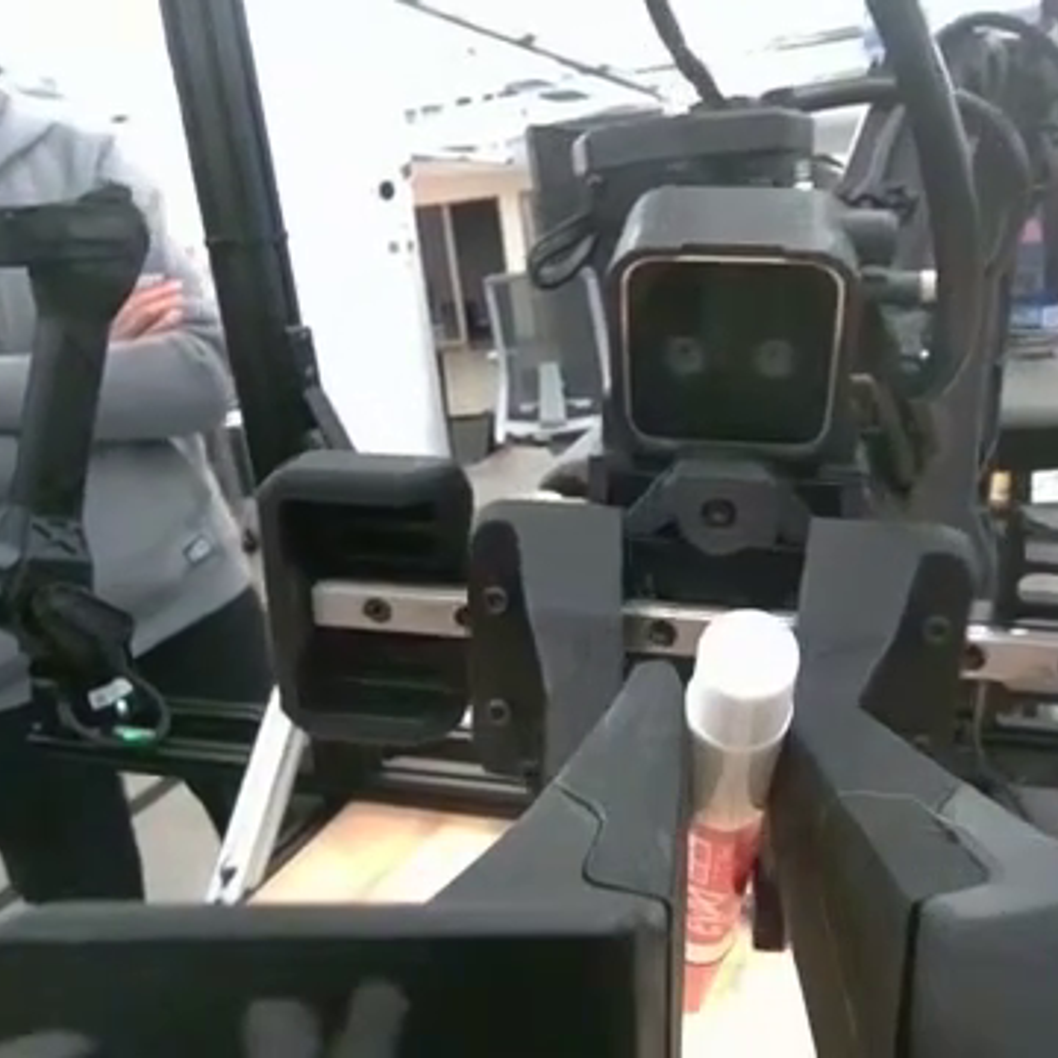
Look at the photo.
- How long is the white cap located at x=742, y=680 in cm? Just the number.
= 1.3
